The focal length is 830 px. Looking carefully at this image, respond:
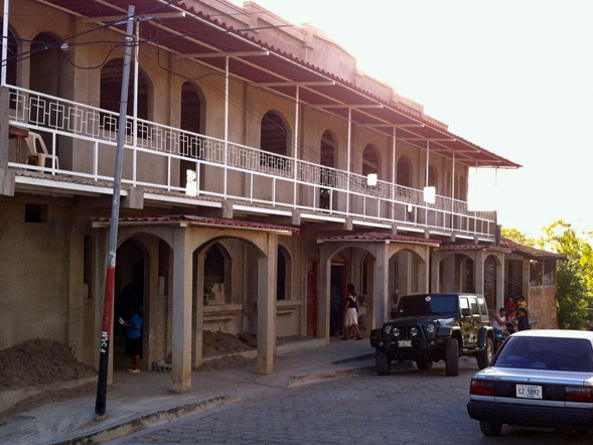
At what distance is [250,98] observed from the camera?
65.0 ft

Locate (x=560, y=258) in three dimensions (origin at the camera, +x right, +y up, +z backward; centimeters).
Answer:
(1226, -166, -3856)

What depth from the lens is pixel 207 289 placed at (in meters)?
19.6

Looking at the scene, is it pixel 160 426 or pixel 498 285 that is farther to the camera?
pixel 498 285

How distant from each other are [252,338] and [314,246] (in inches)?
186

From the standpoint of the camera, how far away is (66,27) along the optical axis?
1475 centimetres

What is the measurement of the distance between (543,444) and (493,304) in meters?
25.9

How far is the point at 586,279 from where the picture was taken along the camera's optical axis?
5900 centimetres

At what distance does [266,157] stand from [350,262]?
7.40 metres

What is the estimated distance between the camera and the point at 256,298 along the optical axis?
20806 mm

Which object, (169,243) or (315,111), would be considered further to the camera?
(315,111)

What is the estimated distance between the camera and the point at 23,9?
1397 centimetres

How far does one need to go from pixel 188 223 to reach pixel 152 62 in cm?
421

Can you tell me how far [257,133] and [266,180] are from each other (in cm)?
117

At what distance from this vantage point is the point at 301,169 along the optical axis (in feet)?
68.4

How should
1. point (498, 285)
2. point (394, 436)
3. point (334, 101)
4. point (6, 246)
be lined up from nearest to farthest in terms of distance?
point (394, 436) → point (6, 246) → point (334, 101) → point (498, 285)

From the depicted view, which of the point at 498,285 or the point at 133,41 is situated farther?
the point at 498,285

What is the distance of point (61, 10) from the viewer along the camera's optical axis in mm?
14582

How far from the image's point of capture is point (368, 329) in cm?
2540

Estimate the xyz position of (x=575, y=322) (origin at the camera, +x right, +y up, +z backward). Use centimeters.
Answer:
(1380, -496, -4104)

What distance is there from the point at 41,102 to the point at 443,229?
16.3m

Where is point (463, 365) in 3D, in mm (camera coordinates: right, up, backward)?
(4105, -3523, -20415)

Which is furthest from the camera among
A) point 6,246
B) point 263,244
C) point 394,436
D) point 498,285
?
point 498,285
